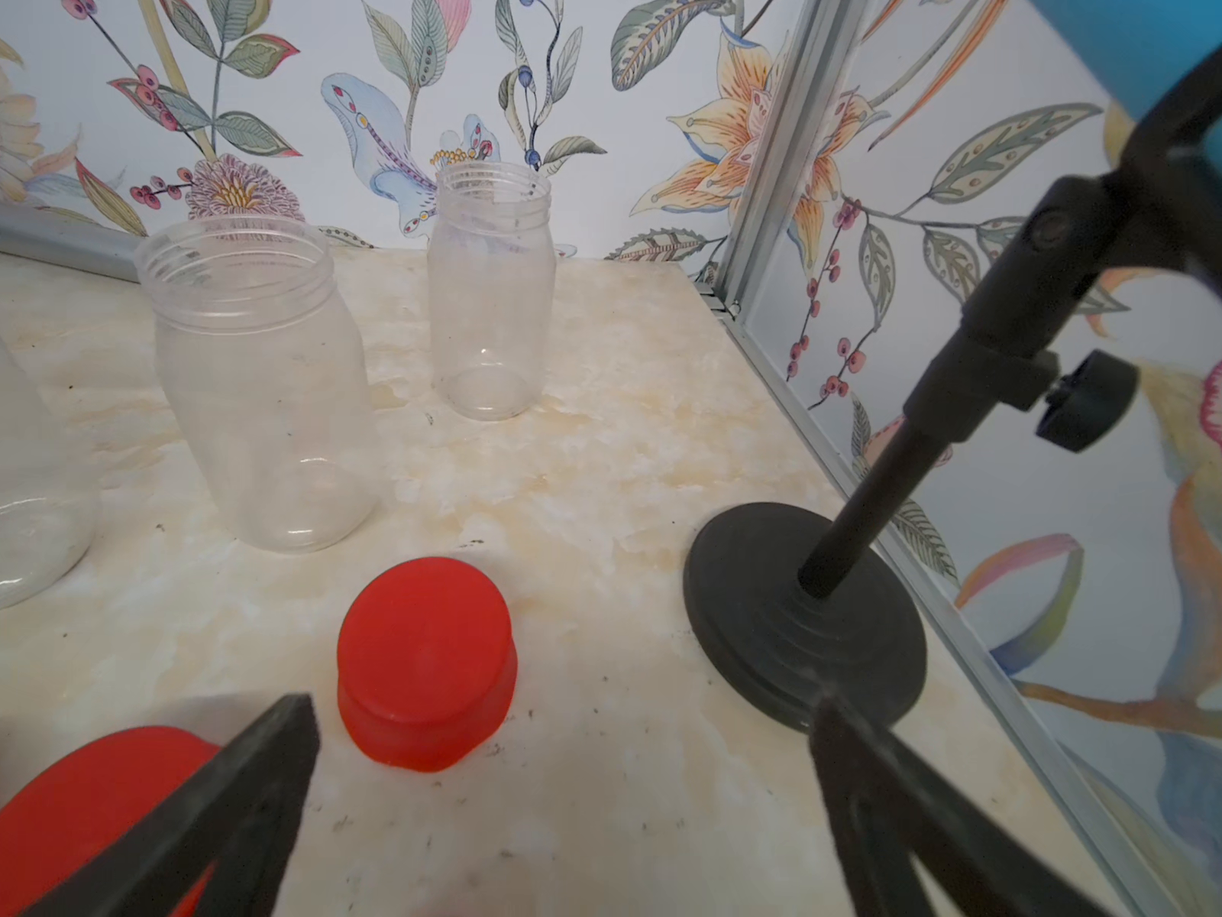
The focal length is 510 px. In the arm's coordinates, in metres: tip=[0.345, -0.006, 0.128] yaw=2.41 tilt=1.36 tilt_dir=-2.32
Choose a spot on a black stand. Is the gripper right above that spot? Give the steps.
Black stand: pixel (799, 612)
Going straight down, the gripper lands at: (524, 900)
Offset right in the image ≈ 0.122 m
Offset up in the image ≈ 0.099 m
Image right, in the arm's axes = (cos(yaw), sin(yaw)) = (cos(2.41), sin(2.41)) = (-0.744, 0.668)
Image up, in the arm's axes = (-sin(yaw), cos(yaw)) = (-0.668, -0.744)
Move = offset right * image right + offset up * image up = 0.122 * (-0.744, 0.668) + 0.099 * (-0.668, -0.744) = (-0.157, 0.008) m
Goal = tip + move = (0.345, -0.006) + (-0.157, 0.008) = (0.188, 0.002) m
Distance to move = sqrt((-0.157)^2 + 0.008^2) = 0.157 m
Lined up (within 0.02 m)? 0.157 >= 0.02, so no
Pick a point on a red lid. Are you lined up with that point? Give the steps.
Red lid: pixel (425, 652)
Going straight down, the gripper lands at: (524, 900)
Offset right in the image ≈ -0.043 m
Offset up in the image ≈ 0.060 m
Image right, in the arm's axes = (cos(yaw), sin(yaw)) = (cos(2.41), sin(2.41)) = (-0.744, 0.668)
Image up, in the arm's axes = (-sin(yaw), cos(yaw)) = (-0.668, -0.744)
Move = offset right * image right + offset up * image up = -0.043 * (-0.744, 0.668) + 0.060 * (-0.668, -0.744) = (-0.008, -0.073) m
Goal = tip + move = (0.345, -0.006) + (-0.008, -0.073) = (0.337, -0.079) m
Distance to move = sqrt((-0.008)^2 + (-0.073)^2) = 0.073 m
Lined up (within 0.02 m)? 0.073 >= 0.02, so no
